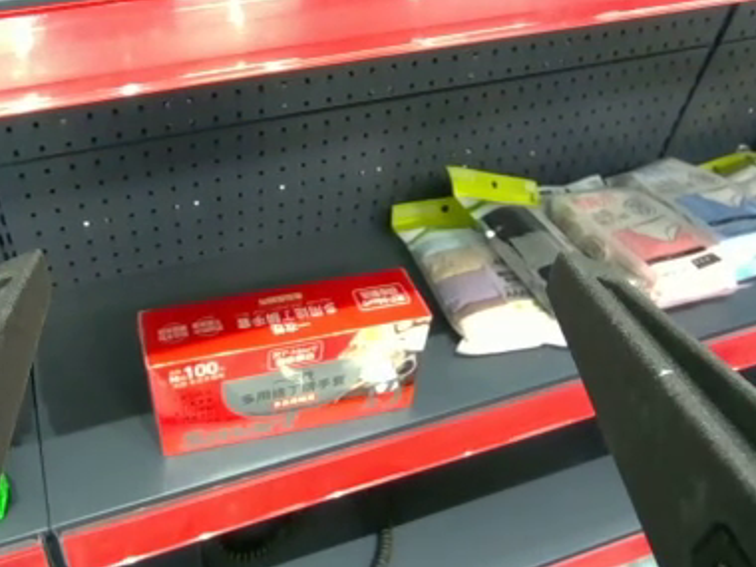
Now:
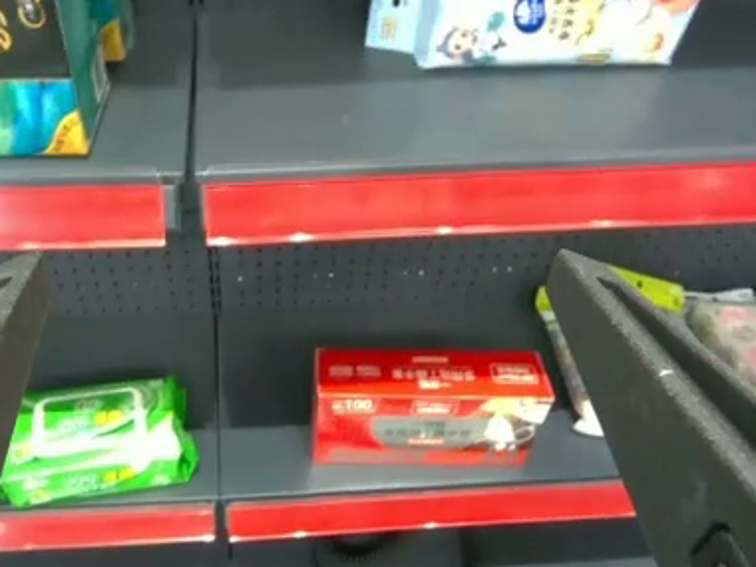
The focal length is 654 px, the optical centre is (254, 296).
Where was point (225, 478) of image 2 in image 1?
[56, 502]
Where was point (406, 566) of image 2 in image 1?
[308, 547]
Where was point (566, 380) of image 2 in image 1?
[438, 300]
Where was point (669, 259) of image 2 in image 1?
[516, 152]
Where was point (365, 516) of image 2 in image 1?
[239, 507]
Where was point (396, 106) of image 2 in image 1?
out of view
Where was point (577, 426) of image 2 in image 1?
[461, 348]
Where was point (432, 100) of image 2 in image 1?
out of view
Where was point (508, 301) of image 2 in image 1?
[364, 226]
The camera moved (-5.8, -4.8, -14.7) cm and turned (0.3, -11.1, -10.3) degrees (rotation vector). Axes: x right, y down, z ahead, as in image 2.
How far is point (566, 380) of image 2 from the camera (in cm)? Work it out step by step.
In image 1: (438, 300)
Lens distortion: small
Corrected for the turn = (438, 300) rotated by (-0.3, 11.1, 10.3) degrees = (579, 351)
Shift in y = 351 - 380 = -29 px
Pixels from centre = 351 - 296 = 55 px
Depth = (focal length * move down - pixels from centre * move ahead) / shift = (654 * (-4.8) - 55 * (-14.7)) / (-29) = (-3139.2 - (-808.5)) / (-29) = -2330.7 / (-29) = 80.4 cm
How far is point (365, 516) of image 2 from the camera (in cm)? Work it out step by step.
In image 1: (239, 507)
Lens distortion: small
Corrected for the turn = (239, 507) rotated by (-0.3, 11.1, 10.3) degrees = (328, 518)
Shift in x = 328 - 365 = -37 px
Pixels from centre = 328 - 254 = 74 px
Depth = (focal length * move right - pixels from centre * move ahead) / shift = (654 * (-5.8) - 74 * (-14.7)) / (-37) = (-3793.2 - (-1087.8)) / (-37) = -2705.4 / (-37) = 73.1 cm
